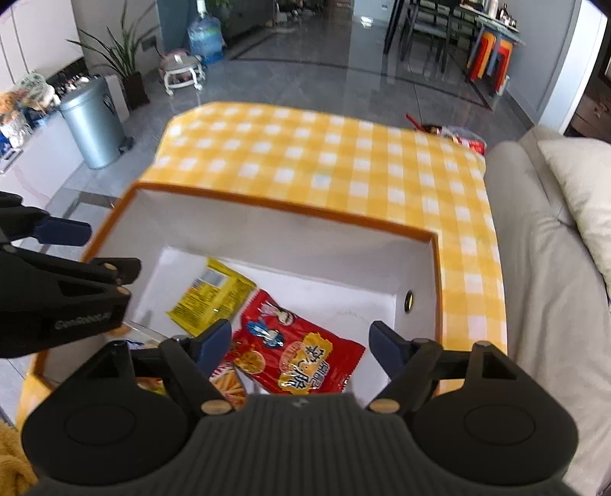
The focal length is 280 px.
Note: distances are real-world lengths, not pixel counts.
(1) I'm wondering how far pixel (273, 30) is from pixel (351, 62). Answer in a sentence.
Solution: They're about 1.366 metres apart.
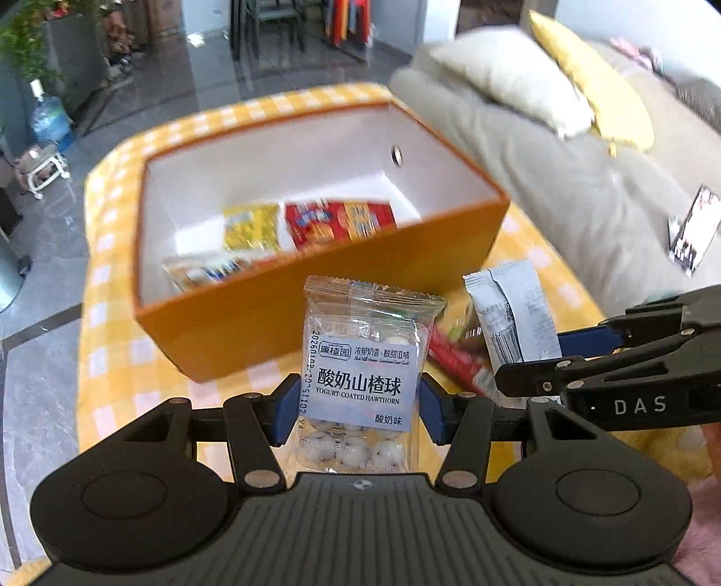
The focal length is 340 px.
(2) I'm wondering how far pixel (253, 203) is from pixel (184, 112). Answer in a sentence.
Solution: They're about 1.707 metres apart.
